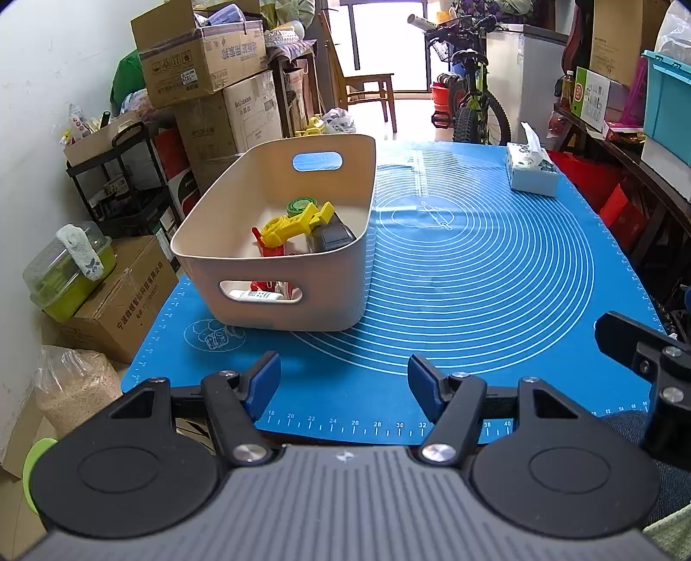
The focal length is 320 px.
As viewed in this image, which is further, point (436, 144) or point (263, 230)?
point (436, 144)

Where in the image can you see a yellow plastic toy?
[298, 225]

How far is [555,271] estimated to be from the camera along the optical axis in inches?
14.52

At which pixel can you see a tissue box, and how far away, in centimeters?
(531, 171), 48.3 centimeters

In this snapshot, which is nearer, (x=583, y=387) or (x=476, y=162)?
(x=583, y=387)

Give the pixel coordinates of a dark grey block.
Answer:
(332, 237)

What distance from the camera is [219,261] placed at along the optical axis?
0.266 meters

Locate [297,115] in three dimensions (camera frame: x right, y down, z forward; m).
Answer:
(-0.267, -0.932, 1.604)

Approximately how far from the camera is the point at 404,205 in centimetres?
51.1

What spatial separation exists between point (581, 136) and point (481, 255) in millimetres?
1226

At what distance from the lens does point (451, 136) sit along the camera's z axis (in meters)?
2.026

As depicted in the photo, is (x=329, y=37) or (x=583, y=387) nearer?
(x=583, y=387)

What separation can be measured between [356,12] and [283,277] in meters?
3.311

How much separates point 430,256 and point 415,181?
222mm

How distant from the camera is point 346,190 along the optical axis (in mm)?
509

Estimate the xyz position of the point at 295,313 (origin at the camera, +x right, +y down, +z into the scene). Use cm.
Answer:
(-4.9, 3.0, 31.1)

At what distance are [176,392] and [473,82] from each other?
1.265m

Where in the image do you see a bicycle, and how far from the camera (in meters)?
(470, 95), 0.999 meters

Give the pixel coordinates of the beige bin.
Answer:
[276,258]

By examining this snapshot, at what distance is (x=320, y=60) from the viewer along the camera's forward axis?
1.781 m

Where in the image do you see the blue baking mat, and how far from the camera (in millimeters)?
[475,281], 373 millimeters

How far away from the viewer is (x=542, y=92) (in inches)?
45.60

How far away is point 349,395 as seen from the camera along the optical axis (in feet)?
0.938
